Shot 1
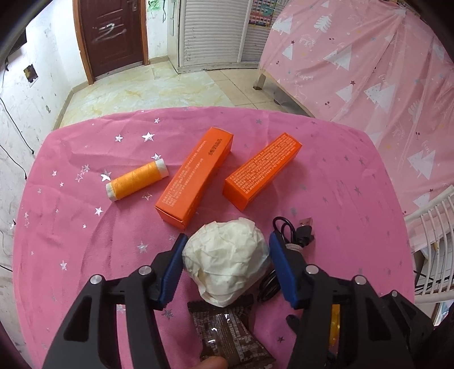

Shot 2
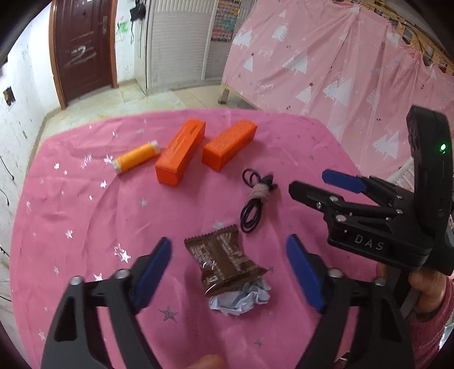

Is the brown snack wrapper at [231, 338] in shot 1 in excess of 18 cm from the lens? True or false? False
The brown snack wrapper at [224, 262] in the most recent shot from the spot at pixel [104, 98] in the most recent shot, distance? About 245 cm
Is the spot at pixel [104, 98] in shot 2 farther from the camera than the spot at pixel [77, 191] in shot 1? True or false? True
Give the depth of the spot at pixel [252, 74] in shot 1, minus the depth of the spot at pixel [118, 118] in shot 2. 155 cm
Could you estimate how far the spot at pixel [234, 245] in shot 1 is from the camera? About 9 cm
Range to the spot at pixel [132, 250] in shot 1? About 12 cm
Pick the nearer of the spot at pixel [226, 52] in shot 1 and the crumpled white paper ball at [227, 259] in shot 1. The crumpled white paper ball at [227, 259] in shot 1
